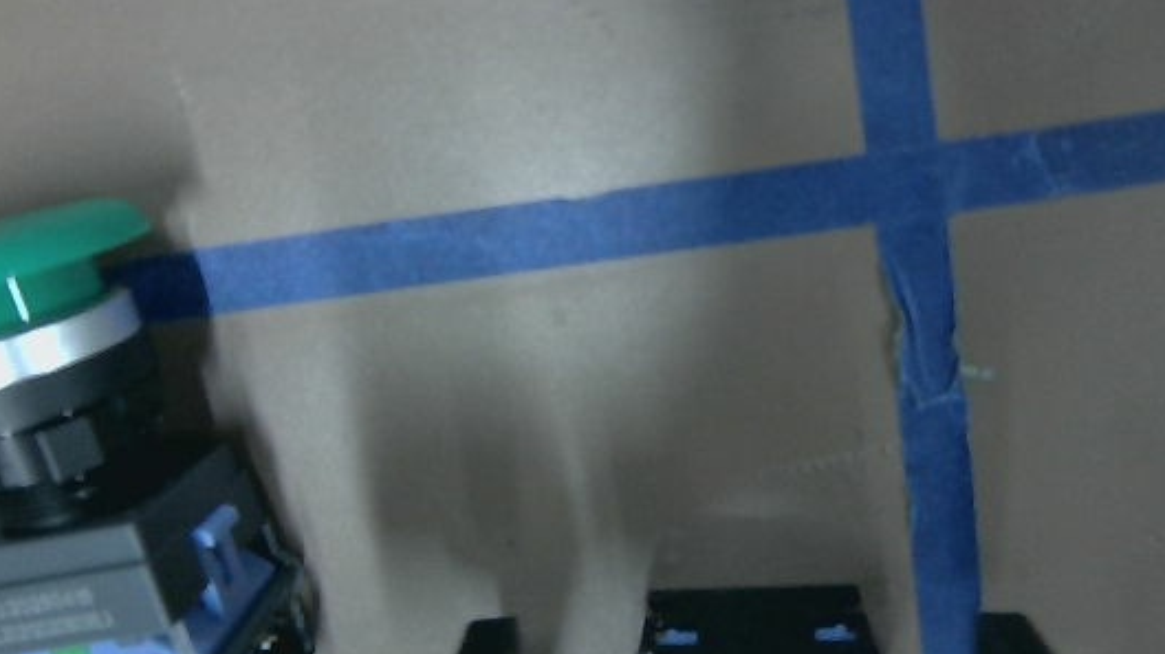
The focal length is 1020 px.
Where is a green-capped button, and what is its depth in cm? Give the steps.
Pixel: (23, 271)
Opposite edges: (33, 215), (59, 318)
Apparent span = √((59 − 33)² + (318 − 215)²) = 106 px
Actual span ≈ 1.3 cm
Distance = focal length × actual span ÷ apparent span = 1020 × 1.3 ÷ 106 = 12.5 cm
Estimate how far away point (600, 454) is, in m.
0.15
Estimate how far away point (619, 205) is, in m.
0.15
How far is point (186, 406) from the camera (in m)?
0.16
